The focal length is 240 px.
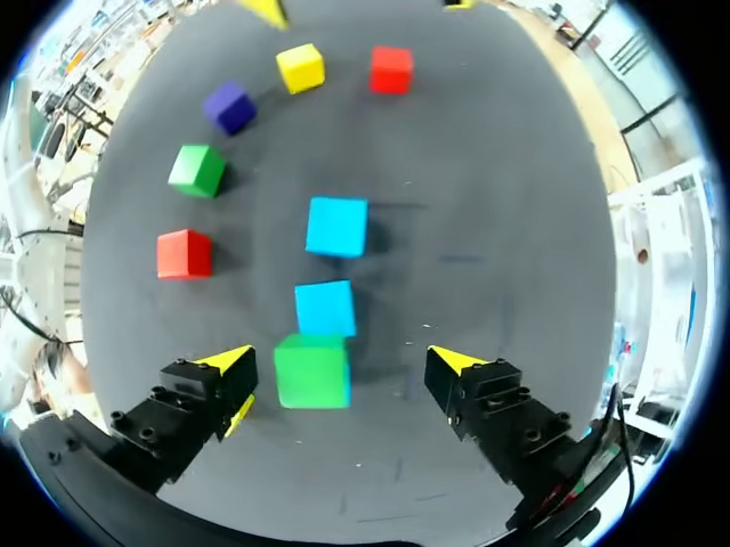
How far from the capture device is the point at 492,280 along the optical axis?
0.510ft

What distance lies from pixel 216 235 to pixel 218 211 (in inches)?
0.73

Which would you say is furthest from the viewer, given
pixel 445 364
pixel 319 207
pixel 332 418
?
pixel 332 418

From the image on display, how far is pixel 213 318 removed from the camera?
15.4 centimetres

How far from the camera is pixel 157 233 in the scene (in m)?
0.159

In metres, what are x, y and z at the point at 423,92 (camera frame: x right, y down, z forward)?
(0.066, -0.152, 0.165)

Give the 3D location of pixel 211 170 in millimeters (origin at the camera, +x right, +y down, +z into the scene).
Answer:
(-100, -69, 146)

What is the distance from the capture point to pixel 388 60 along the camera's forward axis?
0.443ft

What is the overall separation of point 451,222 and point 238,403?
0.165m

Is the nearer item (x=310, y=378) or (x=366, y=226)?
(x=310, y=378)

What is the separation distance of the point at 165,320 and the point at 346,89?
247 millimetres

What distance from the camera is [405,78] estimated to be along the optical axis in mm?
144

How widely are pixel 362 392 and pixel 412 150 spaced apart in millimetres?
178

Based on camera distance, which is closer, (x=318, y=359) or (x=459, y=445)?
(x=318, y=359)

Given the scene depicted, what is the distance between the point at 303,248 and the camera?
157mm

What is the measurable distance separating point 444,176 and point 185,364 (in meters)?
0.189

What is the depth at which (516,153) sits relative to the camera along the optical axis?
16.2 cm

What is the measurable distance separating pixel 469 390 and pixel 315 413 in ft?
0.416

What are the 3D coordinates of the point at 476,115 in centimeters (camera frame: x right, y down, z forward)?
(11.4, -13.5, 16.4)

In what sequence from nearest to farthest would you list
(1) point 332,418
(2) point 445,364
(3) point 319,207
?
(2) point 445,364 → (3) point 319,207 → (1) point 332,418

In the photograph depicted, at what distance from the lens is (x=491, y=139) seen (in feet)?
0.533

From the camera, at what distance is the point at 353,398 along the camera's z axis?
0.151 metres

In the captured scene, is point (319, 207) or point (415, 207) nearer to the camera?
point (319, 207)
